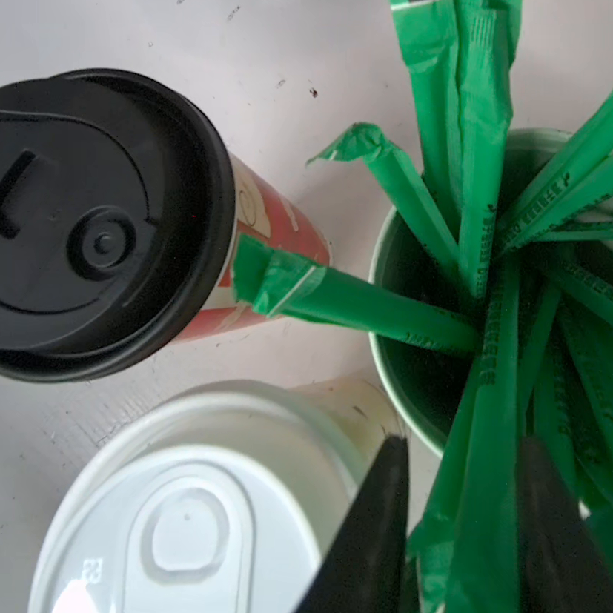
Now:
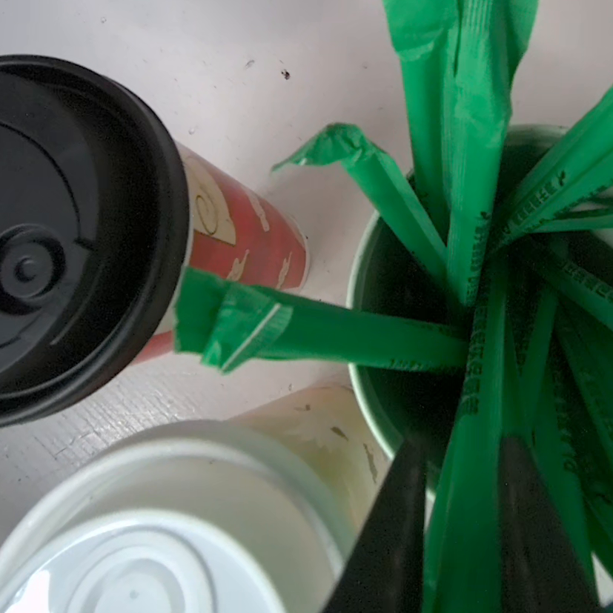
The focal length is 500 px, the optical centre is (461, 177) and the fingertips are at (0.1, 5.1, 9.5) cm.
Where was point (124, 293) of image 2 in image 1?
[180, 269]
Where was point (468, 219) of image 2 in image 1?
[477, 211]
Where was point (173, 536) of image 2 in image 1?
[221, 469]
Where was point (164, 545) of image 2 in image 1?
[213, 476]
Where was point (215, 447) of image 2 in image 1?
[256, 400]
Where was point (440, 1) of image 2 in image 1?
[442, 23]
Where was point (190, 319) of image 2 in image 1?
[243, 274]
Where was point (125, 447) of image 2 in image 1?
[180, 398]
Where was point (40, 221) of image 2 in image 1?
[116, 204]
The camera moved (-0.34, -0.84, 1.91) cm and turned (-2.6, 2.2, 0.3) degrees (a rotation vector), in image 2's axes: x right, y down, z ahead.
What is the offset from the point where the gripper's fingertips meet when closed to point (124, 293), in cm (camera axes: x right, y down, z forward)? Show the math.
Match in image 1: (180, 269)
Lens distortion: small
With the camera's turn undone = (180, 269) rotated by (2.6, -2.2, -0.3) degrees = (157, 249)
Shift in y = 249 - 293 = -44 px
Pixels from centre = 249 - 177 = 72 px
Depth = (focal length × move down - pixels from centre × move ahead) / shift = (500 × (-0.84) - 72 × 1.91) / (-44) = (-420 - 137.52) / (-44) = -557.52 / (-44) = 12.7 cm
Right of the camera ≈ -8.6 cm
Down from the camera ≈ 2.8 cm
From the fingertips = (right, down, depth) - fingertips = (-8.6, 2.8, 12.7) - (0.1, 5.1, 9.5) = (-8.7, -2.3, 3.2) cm
Between the fingers? no
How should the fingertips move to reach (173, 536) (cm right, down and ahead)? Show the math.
Match in image 1: (221, 469)
Lens distortion: small
With the camera's turn undone = (221, 469) rotated by (2.6, -2.2, -0.3) degrees = (205, 446)
Shift in y = 446 - 536 = -90 px
Pixels from centre = 446 - 177 = 269 px
Depth = (focal length × move down - pixels from centre × move ahead) / shift = (500 × (-0.84) - 269 × 1.91) / (-90) = (-420 - 513.79) / (-90) = -933.79 / (-90) = 10.4 cm
Right of the camera ≈ -6.0 cm
Down from the camera ≈ 7.0 cm
From the fingertips = (right, down, depth) - fingertips = (-6.0, 7.0, 10.4) - (0.1, 5.1, 9.5) = (-6.1, 1.9, 0.9) cm
Between the fingers? no
